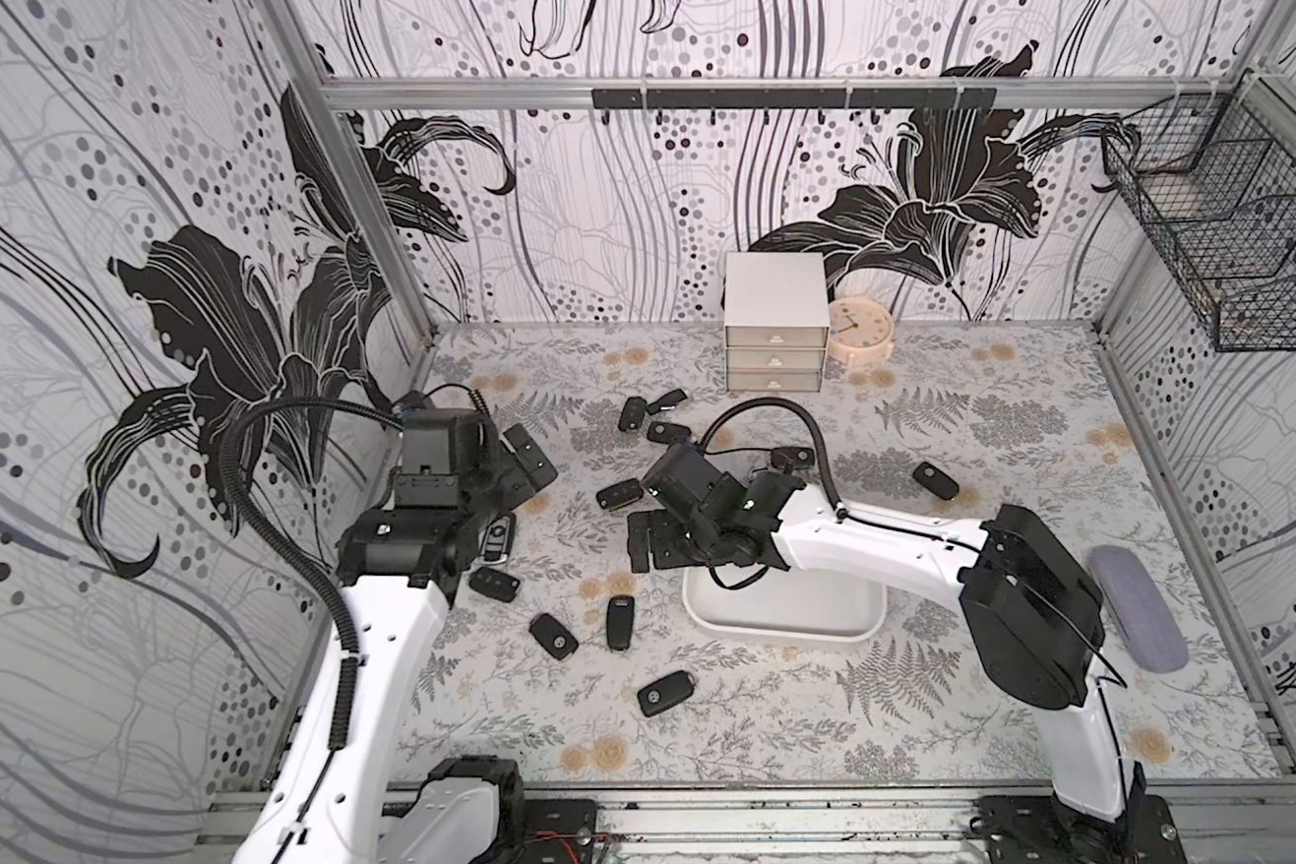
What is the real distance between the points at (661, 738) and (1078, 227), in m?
0.959
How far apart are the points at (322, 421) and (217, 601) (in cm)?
27.0
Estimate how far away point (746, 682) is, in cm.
85.9
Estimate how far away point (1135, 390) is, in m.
1.199
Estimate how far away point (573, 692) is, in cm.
85.3
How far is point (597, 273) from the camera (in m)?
1.186
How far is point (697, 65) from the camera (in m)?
0.929
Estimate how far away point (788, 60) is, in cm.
92.5
